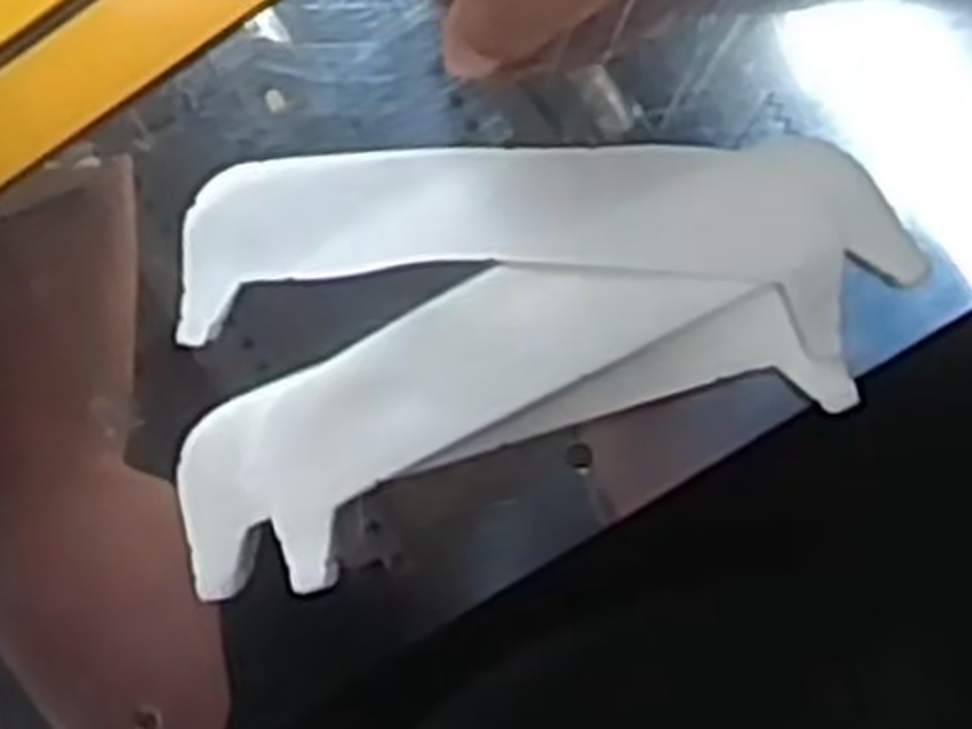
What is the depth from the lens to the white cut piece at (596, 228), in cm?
41.6
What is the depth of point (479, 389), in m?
0.409
